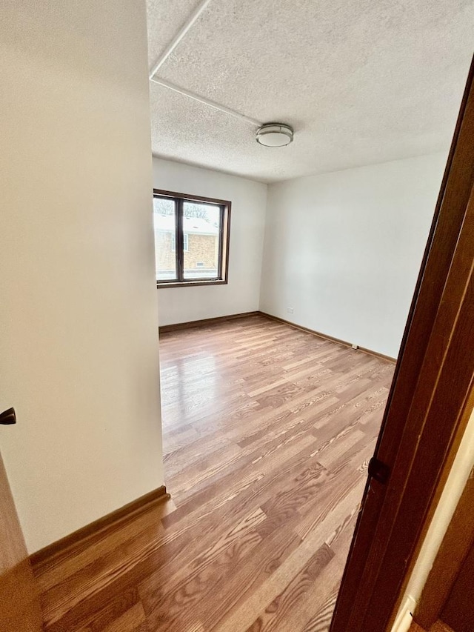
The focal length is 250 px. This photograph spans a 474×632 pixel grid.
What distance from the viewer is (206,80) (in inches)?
64.6

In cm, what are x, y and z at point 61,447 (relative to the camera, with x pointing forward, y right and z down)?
(107, -75, 56)

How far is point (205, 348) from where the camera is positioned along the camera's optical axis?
3.53 metres

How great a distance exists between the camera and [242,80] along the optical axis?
161 centimetres

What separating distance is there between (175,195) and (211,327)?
2142mm

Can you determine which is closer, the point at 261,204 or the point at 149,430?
the point at 149,430

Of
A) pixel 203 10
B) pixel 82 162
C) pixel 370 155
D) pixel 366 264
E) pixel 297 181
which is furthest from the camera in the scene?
pixel 297 181

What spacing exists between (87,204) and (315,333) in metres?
3.85

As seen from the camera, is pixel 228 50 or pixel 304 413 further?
pixel 304 413

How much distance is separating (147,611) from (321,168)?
171 inches

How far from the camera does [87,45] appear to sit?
812 mm

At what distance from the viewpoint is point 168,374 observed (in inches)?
111

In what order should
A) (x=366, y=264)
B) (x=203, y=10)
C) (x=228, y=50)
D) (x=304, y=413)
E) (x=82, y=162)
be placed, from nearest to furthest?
(x=82, y=162)
(x=203, y=10)
(x=228, y=50)
(x=304, y=413)
(x=366, y=264)

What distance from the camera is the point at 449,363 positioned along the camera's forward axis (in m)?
0.48

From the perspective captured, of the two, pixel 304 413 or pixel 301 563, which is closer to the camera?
pixel 301 563

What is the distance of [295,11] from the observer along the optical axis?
3.66ft

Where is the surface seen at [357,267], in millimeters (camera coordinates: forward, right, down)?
(3533, 1697, -679)

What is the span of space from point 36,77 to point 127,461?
156 cm

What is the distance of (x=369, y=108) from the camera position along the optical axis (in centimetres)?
187

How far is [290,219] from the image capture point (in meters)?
4.30

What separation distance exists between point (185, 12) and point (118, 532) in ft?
8.31

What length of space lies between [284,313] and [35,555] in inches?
164

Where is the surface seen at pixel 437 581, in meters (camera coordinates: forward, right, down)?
(0.89, 0.71, 0.94)
